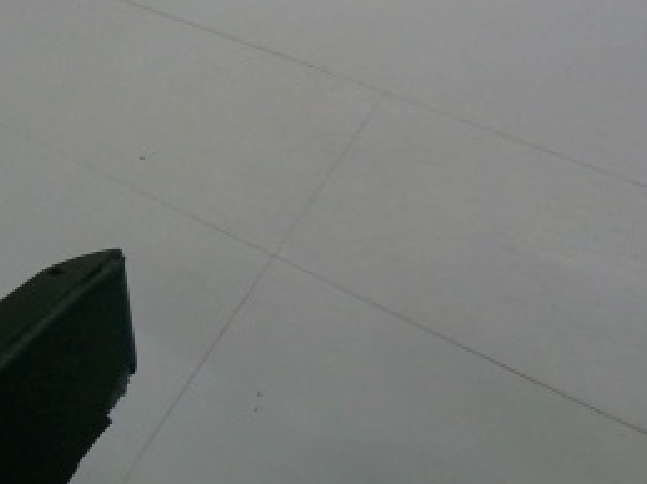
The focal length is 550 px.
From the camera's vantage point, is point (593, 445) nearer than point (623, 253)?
Yes

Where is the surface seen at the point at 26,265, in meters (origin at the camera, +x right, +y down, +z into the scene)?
(-0.114, 0.009, 0.213)

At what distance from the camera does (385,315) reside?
0.191 meters

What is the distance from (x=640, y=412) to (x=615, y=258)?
5.6 centimetres

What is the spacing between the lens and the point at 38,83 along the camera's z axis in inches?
10.29

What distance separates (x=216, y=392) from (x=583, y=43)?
22.2 cm

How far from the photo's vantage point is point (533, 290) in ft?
0.627

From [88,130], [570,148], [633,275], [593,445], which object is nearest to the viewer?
[593,445]

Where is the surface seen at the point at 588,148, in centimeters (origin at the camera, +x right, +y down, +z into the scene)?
(10.9, -3.9, 21.9)

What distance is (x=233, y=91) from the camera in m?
0.249

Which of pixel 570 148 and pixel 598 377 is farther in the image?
pixel 570 148

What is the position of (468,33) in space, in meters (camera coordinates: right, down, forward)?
(0.069, -0.100, 0.256)

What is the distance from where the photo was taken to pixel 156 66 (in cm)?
26.1

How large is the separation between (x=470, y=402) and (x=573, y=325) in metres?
0.046

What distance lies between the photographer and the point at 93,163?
0.235m

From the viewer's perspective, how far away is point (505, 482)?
0.162 meters

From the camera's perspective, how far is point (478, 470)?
16.4 cm

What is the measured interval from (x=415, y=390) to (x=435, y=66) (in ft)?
0.488

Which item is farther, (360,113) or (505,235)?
(360,113)

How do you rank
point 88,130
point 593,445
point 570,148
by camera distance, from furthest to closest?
point 88,130 > point 570,148 > point 593,445

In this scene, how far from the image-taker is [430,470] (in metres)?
0.166

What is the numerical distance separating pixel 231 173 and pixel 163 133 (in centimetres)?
3.9

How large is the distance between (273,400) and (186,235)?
74 mm
